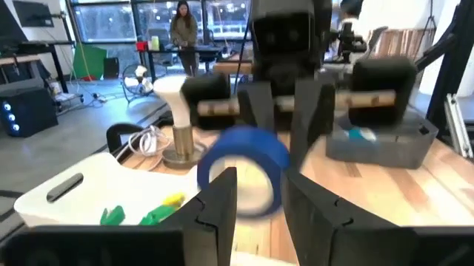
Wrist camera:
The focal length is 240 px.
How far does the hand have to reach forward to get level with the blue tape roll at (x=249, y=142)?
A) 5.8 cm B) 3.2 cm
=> B
